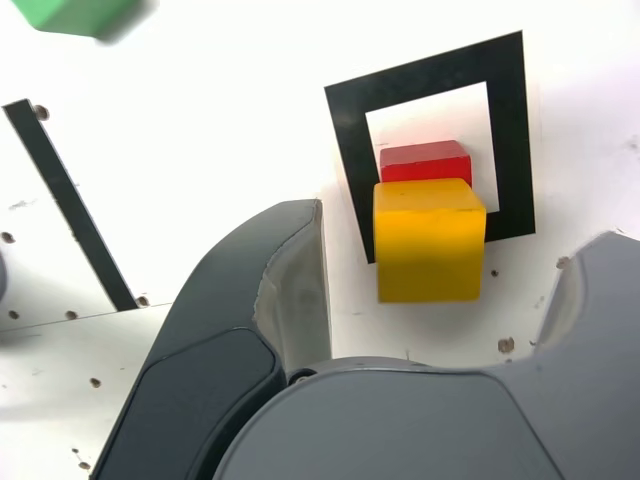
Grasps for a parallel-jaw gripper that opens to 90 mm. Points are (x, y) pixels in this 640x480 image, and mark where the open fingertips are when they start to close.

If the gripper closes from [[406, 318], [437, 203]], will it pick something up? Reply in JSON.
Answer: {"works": false, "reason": "finger_hits_object"}

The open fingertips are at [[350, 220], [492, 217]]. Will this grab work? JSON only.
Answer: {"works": true}

